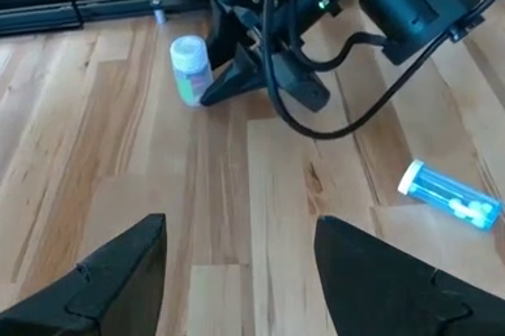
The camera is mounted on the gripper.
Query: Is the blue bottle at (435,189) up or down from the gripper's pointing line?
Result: down
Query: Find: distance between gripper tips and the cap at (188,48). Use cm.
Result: 28.3 cm
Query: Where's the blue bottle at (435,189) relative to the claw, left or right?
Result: right
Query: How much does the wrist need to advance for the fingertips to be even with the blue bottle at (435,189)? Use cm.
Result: 17.4 cm
